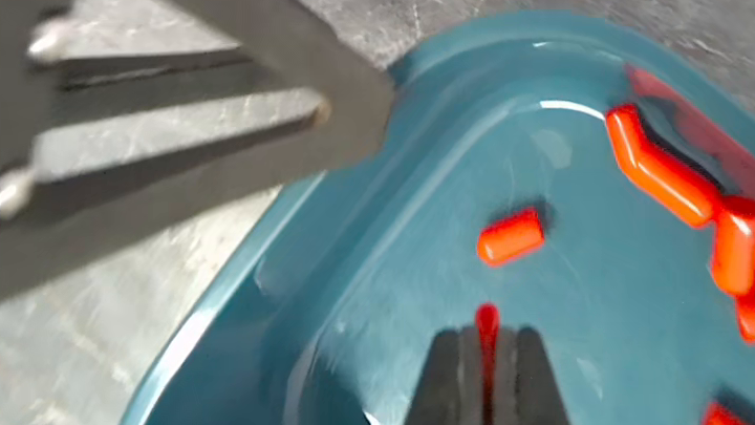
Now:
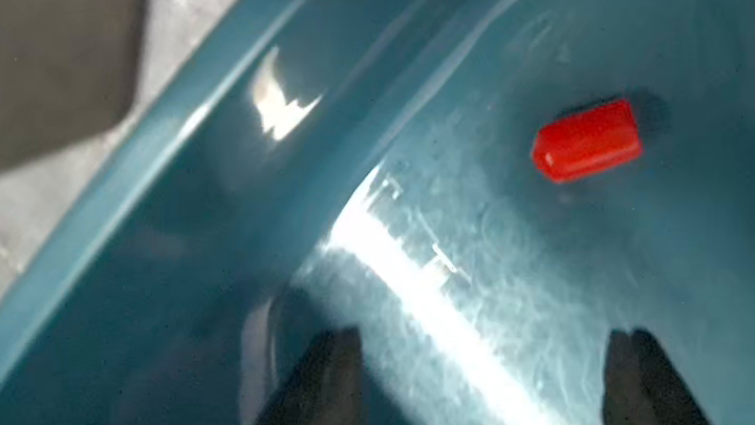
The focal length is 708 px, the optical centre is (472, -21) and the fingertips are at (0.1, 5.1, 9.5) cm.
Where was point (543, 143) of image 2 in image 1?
[483, 241]
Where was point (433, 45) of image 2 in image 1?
[410, 182]
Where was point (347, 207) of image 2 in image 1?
[354, 296]
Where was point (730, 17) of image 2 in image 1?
[589, 149]
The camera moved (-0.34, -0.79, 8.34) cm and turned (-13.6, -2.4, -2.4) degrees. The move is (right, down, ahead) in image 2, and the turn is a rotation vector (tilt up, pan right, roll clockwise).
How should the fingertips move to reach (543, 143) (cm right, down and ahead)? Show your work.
In image 1: (483, 241)
Lens distortion: small, but non-square pixels can throw off triangulation
Depth by eye ≈ 12.3 cm
Right of the camera ≈ 1.2 cm
Down from the camera ≈ 2.7 cm
From the fingertips = (right, down, depth) − fingertips = (1.2, 2.7, 12.3) − (0.1, 5.1, 9.5) = (1.1, -2.4, 2.8) cm
Would the fingertips close on that exact spot? no
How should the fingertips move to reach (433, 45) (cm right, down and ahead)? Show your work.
In image 1: (410, 182)
Lens distortion: small, but non-square pixels can throw off triangulation
Depth by eye ≈ 12.7 cm
Right of the camera = (x − centre x) × depth / focal length = (433 − 472) × 12.7 / 708 = -0.7 cm
Down from the camera = (y − centre y) × depth / focal length = (45 − (-21)) × 12.7 / 708 = 1.2 cm
From the fingertips = (right, down, depth) − fingertips = (-0.7, 1.2, 12.7) − (0.1, 5.1, 9.5) = (-0.8, -3.9, 3.2) cm
Would the fingertips close on that exact spot? no
